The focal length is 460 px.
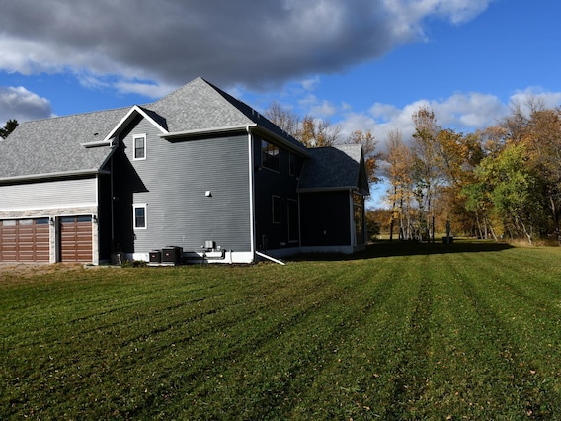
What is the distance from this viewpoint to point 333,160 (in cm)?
2432

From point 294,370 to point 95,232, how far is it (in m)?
15.5

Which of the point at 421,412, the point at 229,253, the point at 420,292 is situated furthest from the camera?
the point at 229,253

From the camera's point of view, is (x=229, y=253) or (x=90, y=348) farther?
(x=229, y=253)

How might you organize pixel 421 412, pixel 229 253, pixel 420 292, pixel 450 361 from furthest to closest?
pixel 229 253
pixel 420 292
pixel 450 361
pixel 421 412

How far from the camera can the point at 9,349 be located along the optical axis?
5.79 m

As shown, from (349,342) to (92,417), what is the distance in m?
3.18

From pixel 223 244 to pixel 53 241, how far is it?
737 centimetres

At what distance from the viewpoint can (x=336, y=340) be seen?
19.5ft

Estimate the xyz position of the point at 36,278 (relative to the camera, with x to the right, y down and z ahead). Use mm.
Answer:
(-7567, 2094, 14162)

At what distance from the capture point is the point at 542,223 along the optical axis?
1329 inches

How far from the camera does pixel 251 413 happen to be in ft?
12.4

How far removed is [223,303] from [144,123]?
1257 centimetres

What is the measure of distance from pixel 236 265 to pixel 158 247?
369 cm

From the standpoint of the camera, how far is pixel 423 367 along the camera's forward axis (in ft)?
15.9

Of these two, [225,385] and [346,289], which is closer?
[225,385]

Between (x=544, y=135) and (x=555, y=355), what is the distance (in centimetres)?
3075

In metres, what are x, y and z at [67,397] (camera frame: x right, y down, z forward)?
(-1.93, 1.70, 4.16)

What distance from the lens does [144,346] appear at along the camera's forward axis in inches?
229

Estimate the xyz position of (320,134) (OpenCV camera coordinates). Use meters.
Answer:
(3.50, -6.62, 40.31)

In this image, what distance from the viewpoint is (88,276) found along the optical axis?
14.3m

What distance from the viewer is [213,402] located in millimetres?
3983

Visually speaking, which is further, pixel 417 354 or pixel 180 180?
pixel 180 180
